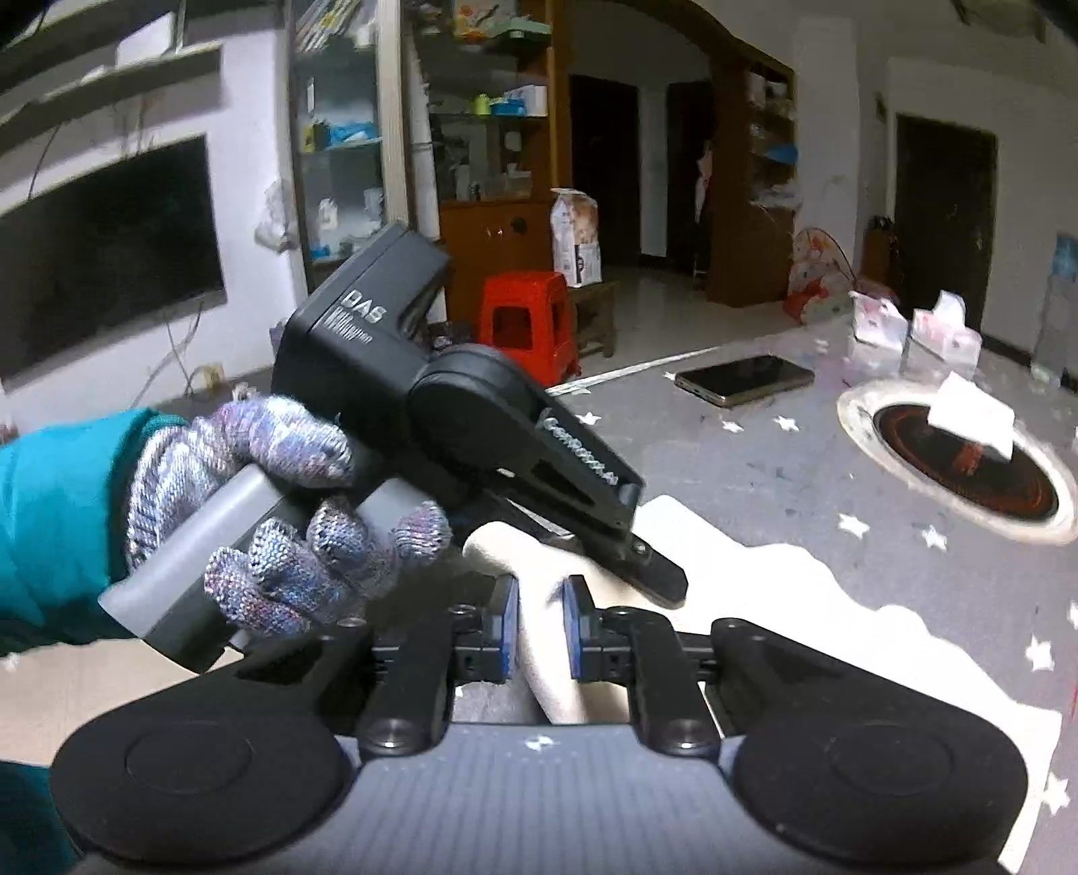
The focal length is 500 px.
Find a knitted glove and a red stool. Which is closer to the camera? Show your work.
Knitted glove: pixel (278, 587), depth ≈ 12.9 cm
Red stool: pixel (525, 317), depth ≈ 197.9 cm
Comparison: 12.9 < 197.9
Answer: knitted glove
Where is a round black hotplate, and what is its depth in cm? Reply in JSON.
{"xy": [956, 457], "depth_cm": 36.7}
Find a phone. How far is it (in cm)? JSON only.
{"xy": [742, 381], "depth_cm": 48.2}
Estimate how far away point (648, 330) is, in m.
2.99
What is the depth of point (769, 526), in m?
0.30
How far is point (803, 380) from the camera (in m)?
0.49
